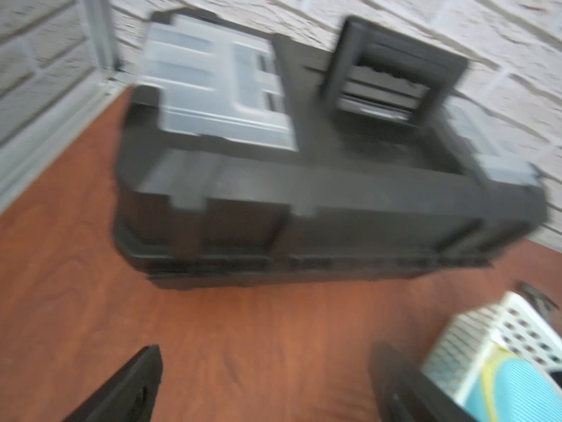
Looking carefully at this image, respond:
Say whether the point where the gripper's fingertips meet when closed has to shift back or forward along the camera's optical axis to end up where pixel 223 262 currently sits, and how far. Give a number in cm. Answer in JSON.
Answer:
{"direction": "forward", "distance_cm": 8.6}

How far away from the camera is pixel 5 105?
0.937ft

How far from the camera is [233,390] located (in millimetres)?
229

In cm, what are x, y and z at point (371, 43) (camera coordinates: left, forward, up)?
(-6.6, 18.1, 11.4)

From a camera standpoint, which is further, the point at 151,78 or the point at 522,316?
the point at 522,316

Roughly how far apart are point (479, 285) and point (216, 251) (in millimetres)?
469

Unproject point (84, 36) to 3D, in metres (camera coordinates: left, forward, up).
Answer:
(0.313, 0.366, 0.260)

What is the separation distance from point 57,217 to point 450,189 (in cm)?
41.0

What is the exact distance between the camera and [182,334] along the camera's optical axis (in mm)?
239

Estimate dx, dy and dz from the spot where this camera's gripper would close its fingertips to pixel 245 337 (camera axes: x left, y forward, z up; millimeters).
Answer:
(34, 164, -79)

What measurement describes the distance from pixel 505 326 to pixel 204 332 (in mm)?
408

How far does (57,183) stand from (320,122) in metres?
0.33

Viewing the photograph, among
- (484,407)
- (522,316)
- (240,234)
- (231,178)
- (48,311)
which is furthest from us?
(522,316)

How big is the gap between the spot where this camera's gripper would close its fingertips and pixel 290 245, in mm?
94

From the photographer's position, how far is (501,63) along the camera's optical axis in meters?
0.39

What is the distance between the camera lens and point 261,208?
0.15 m

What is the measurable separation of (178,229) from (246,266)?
0.07 m

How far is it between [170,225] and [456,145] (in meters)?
0.27

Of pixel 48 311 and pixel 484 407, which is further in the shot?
pixel 484 407

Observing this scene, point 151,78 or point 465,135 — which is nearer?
point 151,78

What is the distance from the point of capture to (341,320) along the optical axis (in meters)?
0.31

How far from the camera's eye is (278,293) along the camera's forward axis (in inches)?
11.69

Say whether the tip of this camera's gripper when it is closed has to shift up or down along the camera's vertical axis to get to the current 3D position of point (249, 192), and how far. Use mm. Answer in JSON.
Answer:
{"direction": "up", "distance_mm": 63}

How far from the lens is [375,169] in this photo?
18.7cm

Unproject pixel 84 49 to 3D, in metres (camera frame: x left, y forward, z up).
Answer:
(0.320, 0.373, 0.245)

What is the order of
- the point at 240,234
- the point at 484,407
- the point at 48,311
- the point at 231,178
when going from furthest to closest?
the point at 484,407 > the point at 48,311 > the point at 240,234 > the point at 231,178

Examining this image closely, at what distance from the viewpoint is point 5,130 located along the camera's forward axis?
0.29m
